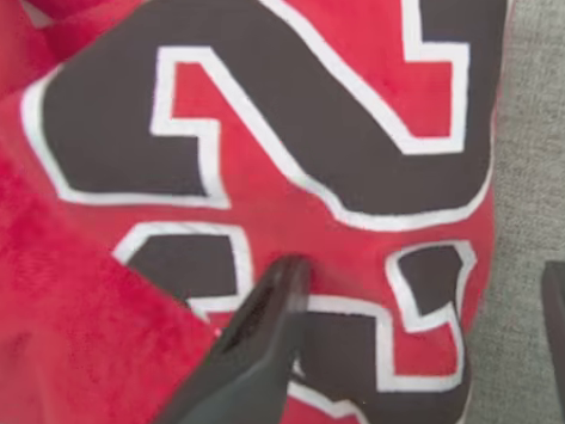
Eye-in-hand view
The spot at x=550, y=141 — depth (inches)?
5.0 inches
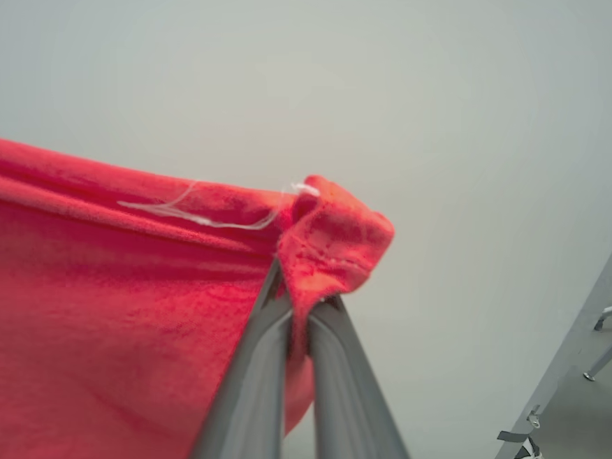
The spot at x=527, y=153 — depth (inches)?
14.6 inches
